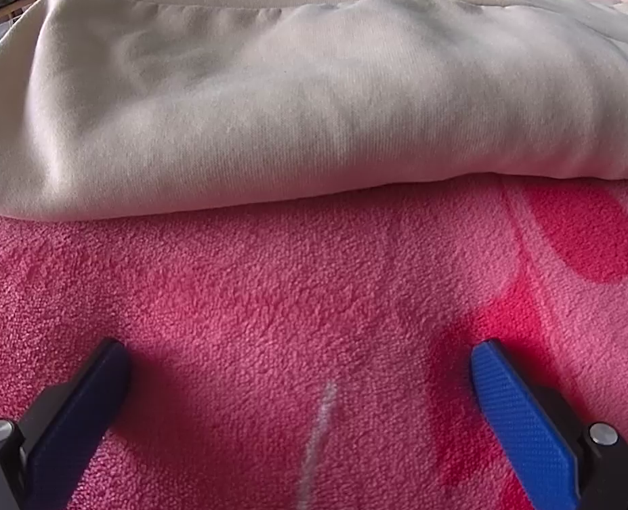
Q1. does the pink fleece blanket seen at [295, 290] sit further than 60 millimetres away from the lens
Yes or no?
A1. Yes

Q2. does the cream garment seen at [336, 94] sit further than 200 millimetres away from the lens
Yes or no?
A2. No

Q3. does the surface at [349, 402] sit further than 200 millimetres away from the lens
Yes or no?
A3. No

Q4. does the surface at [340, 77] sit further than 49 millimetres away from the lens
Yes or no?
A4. Yes

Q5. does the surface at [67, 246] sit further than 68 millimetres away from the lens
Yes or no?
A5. Yes

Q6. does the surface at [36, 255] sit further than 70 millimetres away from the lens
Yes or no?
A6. Yes

